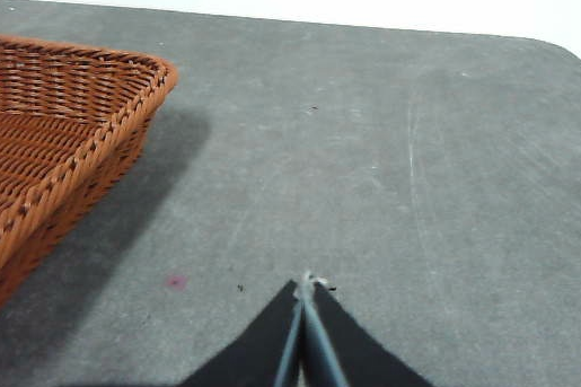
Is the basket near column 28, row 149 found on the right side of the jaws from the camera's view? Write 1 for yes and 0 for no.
0
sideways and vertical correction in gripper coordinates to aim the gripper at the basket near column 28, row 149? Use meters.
0.200 meters to the left, 0.031 meters down
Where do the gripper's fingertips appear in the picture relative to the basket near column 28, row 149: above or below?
below
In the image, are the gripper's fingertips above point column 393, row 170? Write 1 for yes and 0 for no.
0
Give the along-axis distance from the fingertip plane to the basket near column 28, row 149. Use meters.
0.237 meters
